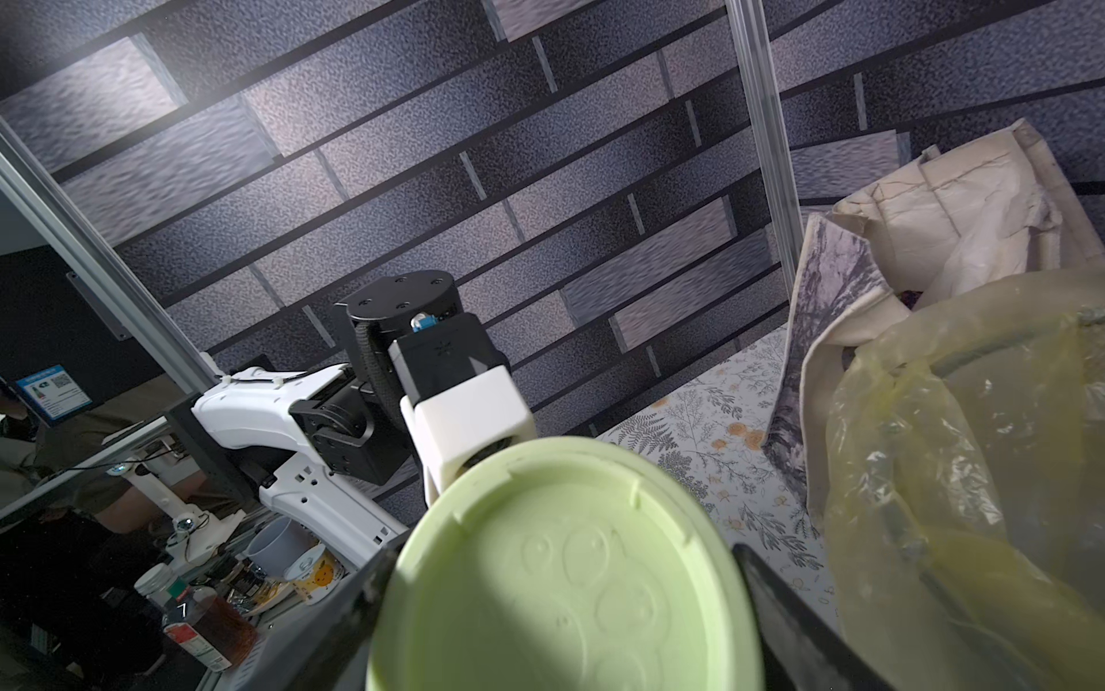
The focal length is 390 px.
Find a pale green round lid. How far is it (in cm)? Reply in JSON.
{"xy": [566, 579], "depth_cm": 8.8}
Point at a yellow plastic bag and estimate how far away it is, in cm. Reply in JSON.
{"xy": [964, 435], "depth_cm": 18.6}
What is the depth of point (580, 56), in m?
0.604
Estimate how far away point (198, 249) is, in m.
0.554
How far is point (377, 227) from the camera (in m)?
0.602
